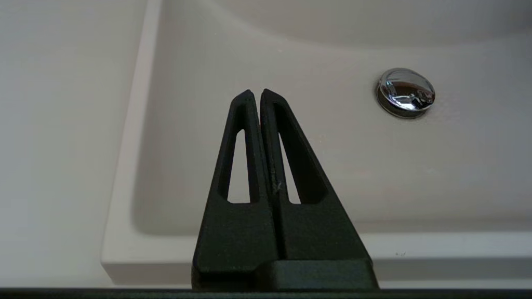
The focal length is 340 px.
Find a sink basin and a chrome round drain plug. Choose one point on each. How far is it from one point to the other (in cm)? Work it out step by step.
Sink basin: at (292, 17), depth ≈ 45.4 cm
Chrome round drain plug: at (403, 90), depth ≈ 43.4 cm
Difference across the image ≈ 17.2 cm
Depth difference = 45.4 − 43.4 = 2.0 cm
Total distance = √(difference across the image² + depth difference²) = √(17.2² + 2.0²) = 17.3 cm
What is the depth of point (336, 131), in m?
0.414
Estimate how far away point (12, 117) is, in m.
0.362
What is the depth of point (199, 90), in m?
0.382
